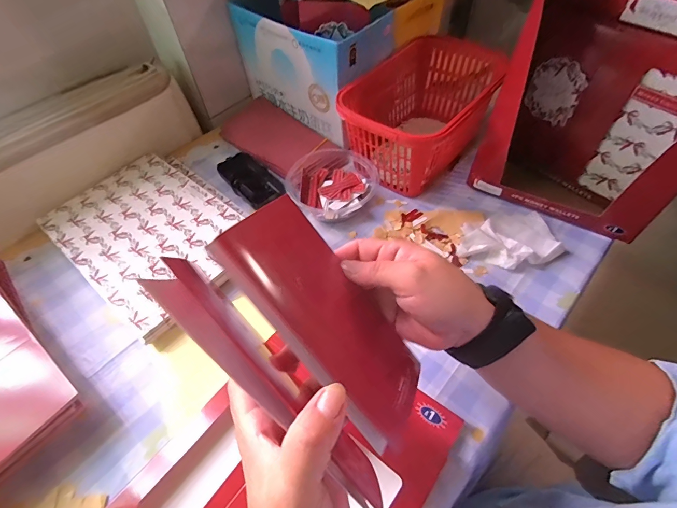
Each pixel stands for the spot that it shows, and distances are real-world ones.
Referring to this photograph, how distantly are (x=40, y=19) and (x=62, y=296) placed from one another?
0.505 m

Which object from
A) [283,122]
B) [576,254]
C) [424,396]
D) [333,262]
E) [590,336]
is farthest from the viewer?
[590,336]

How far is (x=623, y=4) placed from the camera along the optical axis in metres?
0.343

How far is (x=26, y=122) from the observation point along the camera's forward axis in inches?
18.34

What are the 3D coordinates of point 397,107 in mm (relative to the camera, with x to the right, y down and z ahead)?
(91, -228, 564)

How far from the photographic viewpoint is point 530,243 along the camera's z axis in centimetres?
42.9

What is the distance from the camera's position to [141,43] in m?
0.668

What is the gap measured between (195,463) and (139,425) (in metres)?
0.067

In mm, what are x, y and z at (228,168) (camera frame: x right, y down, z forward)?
(-157, -123, 521)

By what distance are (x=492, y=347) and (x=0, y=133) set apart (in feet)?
2.001

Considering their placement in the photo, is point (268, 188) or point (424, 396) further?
point (268, 188)

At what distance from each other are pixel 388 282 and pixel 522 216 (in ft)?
0.945

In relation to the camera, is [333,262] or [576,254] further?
[576,254]

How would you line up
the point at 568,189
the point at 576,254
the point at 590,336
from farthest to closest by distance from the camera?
the point at 590,336 > the point at 568,189 > the point at 576,254

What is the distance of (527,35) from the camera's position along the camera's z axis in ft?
1.097

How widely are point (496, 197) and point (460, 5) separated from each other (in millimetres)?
1272

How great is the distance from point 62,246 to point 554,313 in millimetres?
577

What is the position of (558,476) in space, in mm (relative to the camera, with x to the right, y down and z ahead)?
(266, 270, 439)

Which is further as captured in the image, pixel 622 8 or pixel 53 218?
pixel 53 218

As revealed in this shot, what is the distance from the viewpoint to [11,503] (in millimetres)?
307

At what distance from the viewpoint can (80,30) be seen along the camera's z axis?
0.630 metres

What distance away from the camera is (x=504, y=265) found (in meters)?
0.416

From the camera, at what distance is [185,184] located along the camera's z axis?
50.2cm
